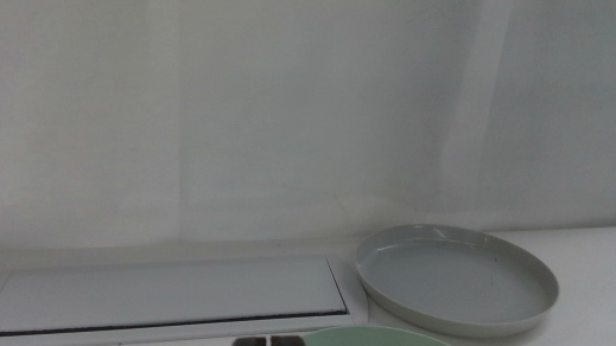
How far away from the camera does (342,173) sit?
56.8cm

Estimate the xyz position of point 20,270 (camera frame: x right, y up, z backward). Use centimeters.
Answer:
(-27.1, -9.2, -50.0)

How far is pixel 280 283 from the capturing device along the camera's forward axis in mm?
496

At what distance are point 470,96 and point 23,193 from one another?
460 millimetres

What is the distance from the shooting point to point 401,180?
582 millimetres

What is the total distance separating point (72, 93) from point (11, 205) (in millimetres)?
137

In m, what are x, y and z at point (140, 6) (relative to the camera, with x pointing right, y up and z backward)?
(-0.148, 0.148, -0.471)

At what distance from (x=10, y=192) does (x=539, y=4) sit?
0.551 m

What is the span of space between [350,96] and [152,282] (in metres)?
0.260

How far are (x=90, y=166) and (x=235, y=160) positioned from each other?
14.2 cm

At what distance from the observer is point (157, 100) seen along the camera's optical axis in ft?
1.661

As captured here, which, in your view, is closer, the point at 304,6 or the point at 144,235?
the point at 304,6

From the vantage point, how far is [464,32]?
0.529 m

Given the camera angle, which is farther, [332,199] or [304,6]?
[332,199]

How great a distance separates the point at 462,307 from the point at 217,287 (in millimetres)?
217

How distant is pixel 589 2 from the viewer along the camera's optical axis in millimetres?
549

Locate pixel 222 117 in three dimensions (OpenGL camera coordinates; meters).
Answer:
(-0.084, 0.054, -0.523)

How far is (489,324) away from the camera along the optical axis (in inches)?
16.40

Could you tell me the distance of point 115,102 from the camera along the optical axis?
0.501 metres

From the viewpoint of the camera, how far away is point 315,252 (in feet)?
1.808

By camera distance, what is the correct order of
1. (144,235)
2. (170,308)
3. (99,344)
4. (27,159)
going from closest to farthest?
(99,344) → (170,308) → (27,159) → (144,235)

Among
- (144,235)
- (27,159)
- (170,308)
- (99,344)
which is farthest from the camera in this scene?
(144,235)

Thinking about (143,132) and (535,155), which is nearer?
(143,132)
